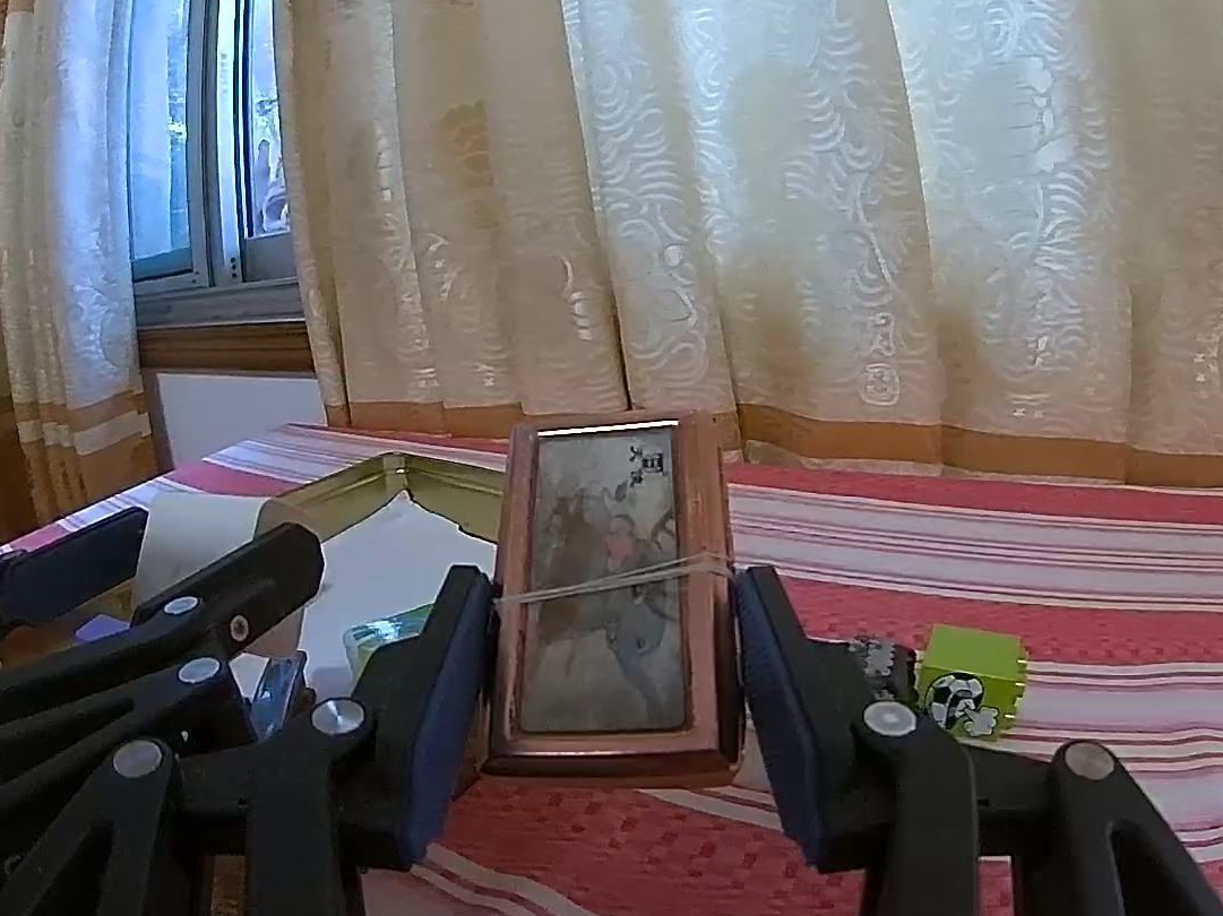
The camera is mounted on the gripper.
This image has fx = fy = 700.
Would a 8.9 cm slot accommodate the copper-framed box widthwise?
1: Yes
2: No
1
